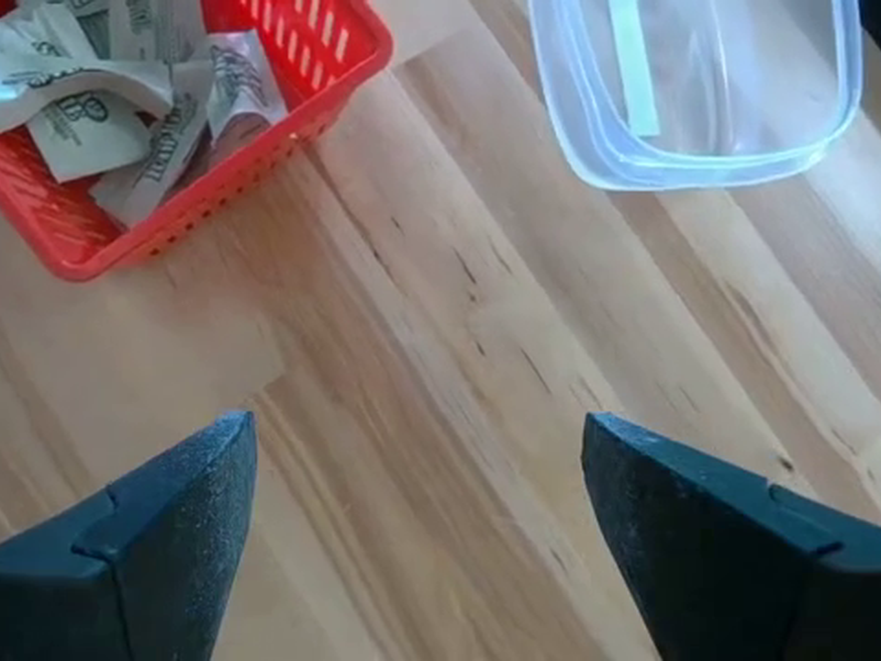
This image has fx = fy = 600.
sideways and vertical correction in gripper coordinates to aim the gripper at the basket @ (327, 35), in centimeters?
2 centimeters left and 8 centimeters up
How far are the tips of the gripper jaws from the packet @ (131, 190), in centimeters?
15 centimeters
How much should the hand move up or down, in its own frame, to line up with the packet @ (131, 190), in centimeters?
3 centimeters up
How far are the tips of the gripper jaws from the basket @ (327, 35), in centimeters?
14 centimeters
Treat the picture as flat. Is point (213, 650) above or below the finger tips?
below
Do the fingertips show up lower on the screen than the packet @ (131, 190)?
yes
